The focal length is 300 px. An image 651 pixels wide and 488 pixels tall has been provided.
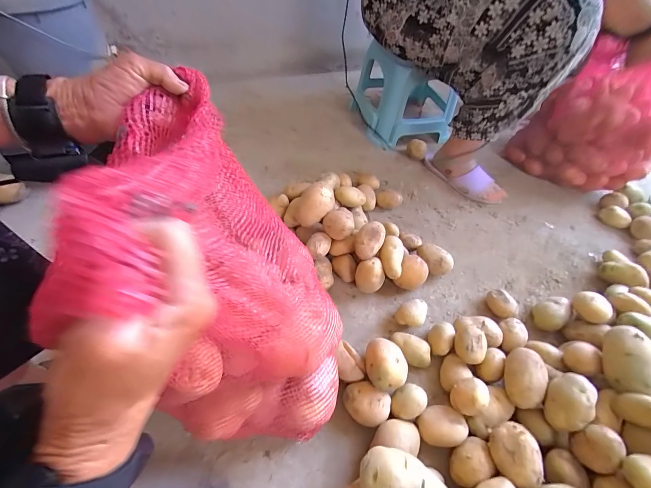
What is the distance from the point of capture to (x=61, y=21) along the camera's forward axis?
0.68 m

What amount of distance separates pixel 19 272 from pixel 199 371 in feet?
0.61

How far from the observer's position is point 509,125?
71.9 cm

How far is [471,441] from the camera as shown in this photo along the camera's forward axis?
1.531 feet

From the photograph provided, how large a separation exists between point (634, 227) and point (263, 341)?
3.407ft

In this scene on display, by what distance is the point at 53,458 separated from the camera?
0.14 metres

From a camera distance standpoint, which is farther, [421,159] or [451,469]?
[421,159]

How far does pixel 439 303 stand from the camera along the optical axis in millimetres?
662

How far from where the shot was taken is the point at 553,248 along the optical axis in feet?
2.61

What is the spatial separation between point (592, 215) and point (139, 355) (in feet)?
3.79

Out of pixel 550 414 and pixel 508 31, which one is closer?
pixel 550 414

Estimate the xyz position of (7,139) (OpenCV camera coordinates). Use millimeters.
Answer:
(-292, -96, 279)

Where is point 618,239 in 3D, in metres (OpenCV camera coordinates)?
(0.810, -0.013, 0.839)

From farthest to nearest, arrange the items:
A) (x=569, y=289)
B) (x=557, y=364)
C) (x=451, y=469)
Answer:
(x=569, y=289) → (x=557, y=364) → (x=451, y=469)

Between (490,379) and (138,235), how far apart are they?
23.70 inches

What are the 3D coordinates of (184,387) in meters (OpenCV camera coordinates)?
(-0.134, 0.137, 0.289)

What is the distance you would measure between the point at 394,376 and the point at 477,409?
13.4 cm

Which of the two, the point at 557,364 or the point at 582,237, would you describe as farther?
the point at 582,237

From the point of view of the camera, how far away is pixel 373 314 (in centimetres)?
63.3

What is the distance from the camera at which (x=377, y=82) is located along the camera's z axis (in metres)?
1.15

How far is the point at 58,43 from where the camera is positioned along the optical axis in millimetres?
673

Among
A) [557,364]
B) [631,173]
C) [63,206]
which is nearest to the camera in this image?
[63,206]

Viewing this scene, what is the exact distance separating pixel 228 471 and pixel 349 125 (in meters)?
0.97
